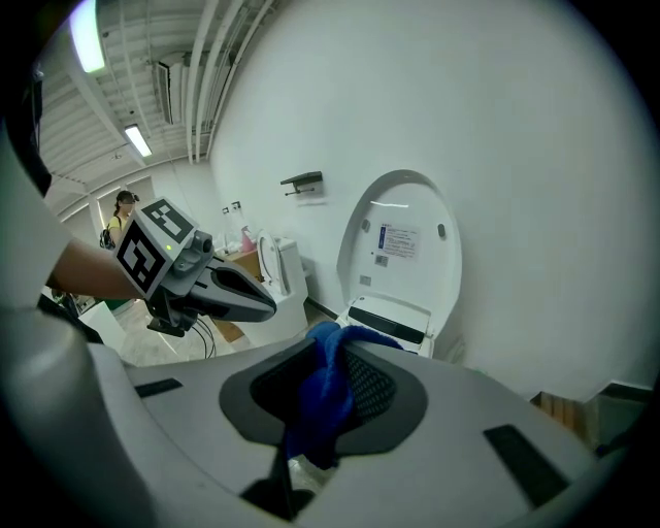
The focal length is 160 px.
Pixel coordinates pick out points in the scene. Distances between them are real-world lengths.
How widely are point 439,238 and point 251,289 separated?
1.680ft

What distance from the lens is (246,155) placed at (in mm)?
1346

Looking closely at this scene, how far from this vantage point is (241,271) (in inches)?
8.22

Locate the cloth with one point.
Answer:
(327, 384)

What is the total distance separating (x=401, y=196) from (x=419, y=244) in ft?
0.570

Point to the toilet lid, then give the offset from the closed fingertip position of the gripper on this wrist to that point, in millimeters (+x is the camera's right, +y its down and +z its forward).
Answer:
[406,245], offset (275, -111, 394)

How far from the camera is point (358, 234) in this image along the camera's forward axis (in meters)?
0.605

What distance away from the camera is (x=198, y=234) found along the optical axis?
6.33 inches

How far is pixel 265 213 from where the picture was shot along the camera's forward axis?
1494 millimetres

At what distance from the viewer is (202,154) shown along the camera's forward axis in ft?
8.985

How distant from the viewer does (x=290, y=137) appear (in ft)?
2.694

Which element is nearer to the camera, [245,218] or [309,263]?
[309,263]

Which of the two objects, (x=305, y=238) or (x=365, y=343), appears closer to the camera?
(x=365, y=343)

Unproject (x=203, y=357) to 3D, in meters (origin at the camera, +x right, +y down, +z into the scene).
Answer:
(-1.066, 0.805, 0.991)

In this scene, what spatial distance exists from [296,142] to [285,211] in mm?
532

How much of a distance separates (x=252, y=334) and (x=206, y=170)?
436.7 cm

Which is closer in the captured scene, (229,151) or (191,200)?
(229,151)

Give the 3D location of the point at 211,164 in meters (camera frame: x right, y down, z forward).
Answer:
(-2.856, -2.408, 2.894)

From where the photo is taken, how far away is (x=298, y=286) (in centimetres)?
104.8
